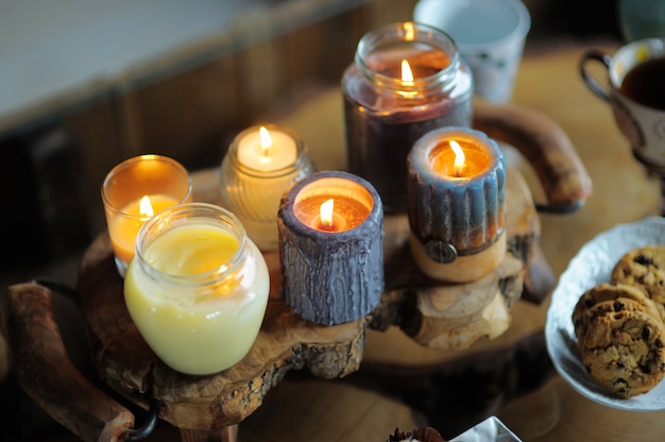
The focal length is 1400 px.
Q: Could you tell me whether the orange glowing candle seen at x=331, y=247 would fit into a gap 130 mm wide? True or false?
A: true
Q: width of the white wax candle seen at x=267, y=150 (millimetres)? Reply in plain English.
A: To grasp the white wax candle seen at x=267, y=150, the gripper must open about 42 mm.
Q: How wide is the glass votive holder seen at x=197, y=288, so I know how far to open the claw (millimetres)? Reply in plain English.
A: To grasp the glass votive holder seen at x=197, y=288, the gripper must open about 92 mm.
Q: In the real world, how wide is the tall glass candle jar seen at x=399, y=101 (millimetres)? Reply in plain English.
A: Width-wise, the tall glass candle jar seen at x=399, y=101 comes in at 98 mm.
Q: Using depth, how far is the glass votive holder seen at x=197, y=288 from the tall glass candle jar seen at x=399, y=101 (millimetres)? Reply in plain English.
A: As the crow flies, the glass votive holder seen at x=197, y=288 to the tall glass candle jar seen at x=399, y=101 is 221 mm.
